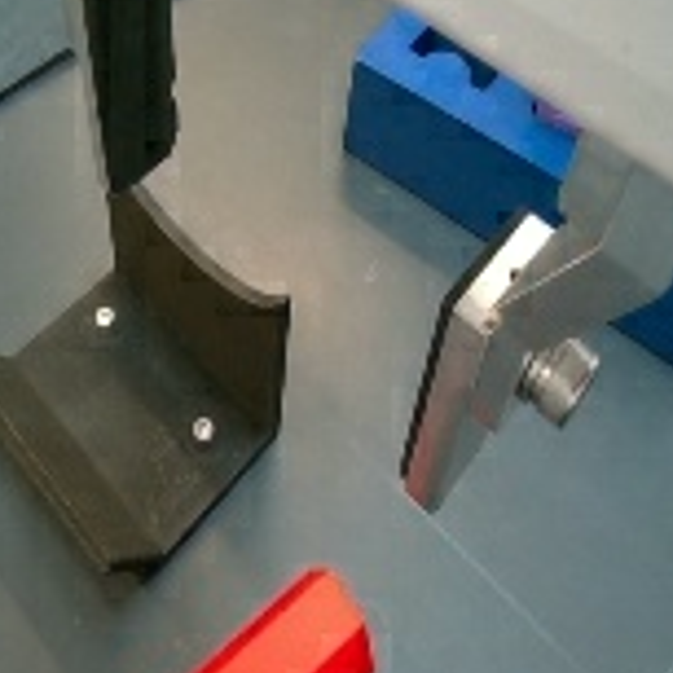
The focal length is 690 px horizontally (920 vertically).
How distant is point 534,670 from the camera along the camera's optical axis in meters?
0.30

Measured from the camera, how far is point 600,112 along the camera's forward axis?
75mm

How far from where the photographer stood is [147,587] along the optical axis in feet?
0.95

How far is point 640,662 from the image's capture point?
0.31 meters

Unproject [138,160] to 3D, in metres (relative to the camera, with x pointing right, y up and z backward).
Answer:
(-0.050, 0.033, -0.172)

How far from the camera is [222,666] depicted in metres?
0.24

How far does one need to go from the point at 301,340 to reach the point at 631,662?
0.627ft

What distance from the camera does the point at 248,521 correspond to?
0.31 m

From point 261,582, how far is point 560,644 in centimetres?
13.2

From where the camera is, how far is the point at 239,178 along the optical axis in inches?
17.03

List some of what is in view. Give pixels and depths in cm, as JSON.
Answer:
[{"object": "fixture", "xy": [129, 411], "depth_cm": 32.6}, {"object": "blue board", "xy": [525, 178], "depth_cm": 39.7}]

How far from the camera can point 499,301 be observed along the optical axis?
0.11 m

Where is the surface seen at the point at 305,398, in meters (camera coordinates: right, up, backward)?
(-0.016, -0.024, -0.354)

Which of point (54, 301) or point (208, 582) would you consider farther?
point (54, 301)

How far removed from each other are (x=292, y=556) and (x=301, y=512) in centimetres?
1.8

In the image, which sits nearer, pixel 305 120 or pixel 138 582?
pixel 138 582

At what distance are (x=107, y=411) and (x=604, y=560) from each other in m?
0.24

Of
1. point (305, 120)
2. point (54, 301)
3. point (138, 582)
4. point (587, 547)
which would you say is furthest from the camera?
point (305, 120)
